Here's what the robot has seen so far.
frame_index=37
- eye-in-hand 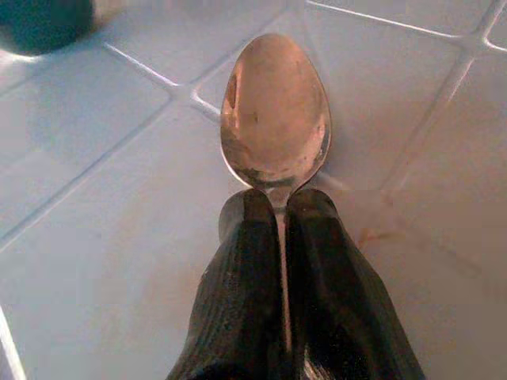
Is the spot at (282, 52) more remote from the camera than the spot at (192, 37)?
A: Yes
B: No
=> B: No
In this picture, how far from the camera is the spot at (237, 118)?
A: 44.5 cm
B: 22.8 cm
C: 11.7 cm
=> C: 11.7 cm
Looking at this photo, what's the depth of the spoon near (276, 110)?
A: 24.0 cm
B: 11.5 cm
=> B: 11.5 cm
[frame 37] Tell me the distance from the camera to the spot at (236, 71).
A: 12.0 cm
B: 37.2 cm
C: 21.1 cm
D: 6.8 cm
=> A: 12.0 cm
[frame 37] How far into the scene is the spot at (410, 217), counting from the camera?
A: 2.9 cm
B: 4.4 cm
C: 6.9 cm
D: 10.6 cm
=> D: 10.6 cm
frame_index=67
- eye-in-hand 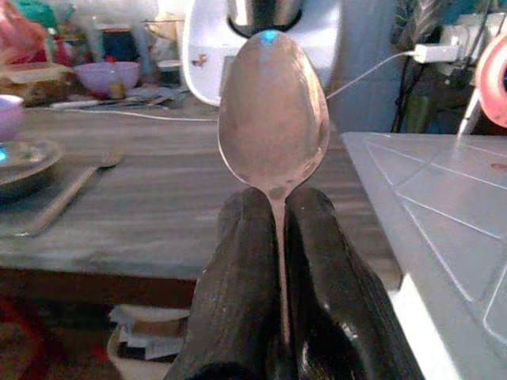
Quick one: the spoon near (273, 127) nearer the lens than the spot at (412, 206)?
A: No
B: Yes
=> B: Yes
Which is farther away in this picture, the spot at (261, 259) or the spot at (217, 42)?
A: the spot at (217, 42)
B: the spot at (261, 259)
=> A: the spot at (217, 42)
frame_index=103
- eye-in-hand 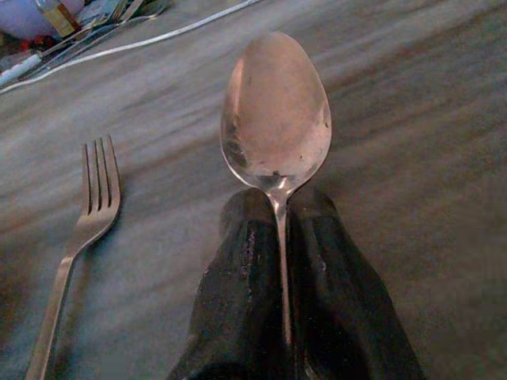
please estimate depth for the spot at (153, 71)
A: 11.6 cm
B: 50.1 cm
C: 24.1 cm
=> C: 24.1 cm
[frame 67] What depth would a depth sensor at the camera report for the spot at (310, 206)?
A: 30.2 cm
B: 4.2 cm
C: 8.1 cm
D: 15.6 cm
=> C: 8.1 cm
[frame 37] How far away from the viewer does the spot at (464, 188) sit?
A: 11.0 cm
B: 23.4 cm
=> A: 11.0 cm
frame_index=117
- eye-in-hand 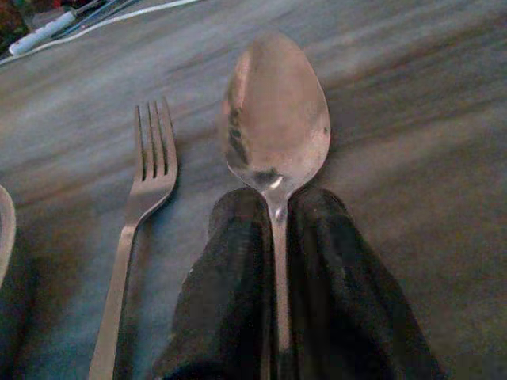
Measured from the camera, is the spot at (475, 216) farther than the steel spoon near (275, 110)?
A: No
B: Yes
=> A: No
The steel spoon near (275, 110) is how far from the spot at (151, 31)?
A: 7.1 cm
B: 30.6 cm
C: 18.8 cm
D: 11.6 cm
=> C: 18.8 cm
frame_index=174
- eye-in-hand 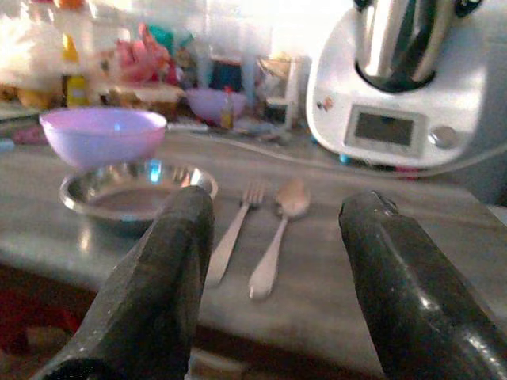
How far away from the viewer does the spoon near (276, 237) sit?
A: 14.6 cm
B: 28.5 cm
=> B: 28.5 cm
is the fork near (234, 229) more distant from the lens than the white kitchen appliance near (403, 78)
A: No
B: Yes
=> A: No
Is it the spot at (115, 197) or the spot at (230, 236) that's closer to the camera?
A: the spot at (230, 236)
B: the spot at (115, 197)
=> A: the spot at (230, 236)
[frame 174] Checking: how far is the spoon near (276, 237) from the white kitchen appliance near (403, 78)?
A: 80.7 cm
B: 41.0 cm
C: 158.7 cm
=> B: 41.0 cm
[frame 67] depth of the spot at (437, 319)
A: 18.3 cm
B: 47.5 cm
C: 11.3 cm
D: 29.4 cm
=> A: 18.3 cm
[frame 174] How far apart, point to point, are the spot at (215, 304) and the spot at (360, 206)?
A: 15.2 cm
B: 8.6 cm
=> A: 15.2 cm
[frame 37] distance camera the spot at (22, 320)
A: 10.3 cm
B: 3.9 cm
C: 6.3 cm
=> A: 10.3 cm
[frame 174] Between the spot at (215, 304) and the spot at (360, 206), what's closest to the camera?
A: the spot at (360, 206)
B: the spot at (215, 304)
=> A: the spot at (360, 206)
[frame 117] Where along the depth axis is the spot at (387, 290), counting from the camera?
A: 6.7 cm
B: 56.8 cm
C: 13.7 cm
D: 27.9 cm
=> A: 6.7 cm
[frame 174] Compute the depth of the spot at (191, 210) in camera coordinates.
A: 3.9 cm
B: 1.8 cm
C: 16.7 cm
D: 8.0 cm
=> D: 8.0 cm
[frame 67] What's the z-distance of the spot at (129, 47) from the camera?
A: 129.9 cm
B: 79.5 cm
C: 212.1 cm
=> B: 79.5 cm
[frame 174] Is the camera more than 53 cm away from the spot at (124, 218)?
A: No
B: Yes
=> A: No
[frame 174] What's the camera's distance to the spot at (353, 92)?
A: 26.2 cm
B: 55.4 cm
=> B: 55.4 cm
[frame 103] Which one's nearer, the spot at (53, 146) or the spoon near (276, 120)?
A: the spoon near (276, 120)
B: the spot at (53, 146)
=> A: the spoon near (276, 120)
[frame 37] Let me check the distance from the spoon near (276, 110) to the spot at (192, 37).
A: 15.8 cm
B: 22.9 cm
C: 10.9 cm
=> C: 10.9 cm
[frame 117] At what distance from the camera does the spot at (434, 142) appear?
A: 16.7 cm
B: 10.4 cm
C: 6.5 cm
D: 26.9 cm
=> B: 10.4 cm
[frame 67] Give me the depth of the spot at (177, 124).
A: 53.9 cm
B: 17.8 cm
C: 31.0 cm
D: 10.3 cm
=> A: 53.9 cm
